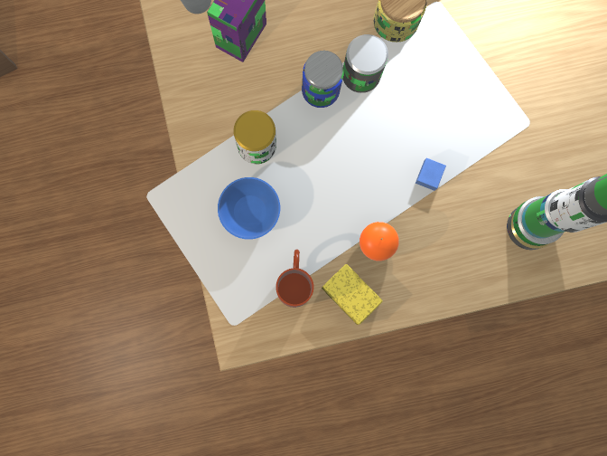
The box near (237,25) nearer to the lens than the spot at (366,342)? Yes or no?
Yes.
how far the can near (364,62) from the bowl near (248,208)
0.34 m.
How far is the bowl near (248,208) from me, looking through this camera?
1.35 m.
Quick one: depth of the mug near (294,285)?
1.33 m.
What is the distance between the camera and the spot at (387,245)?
1.29 m.
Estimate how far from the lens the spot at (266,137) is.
1.26 m.
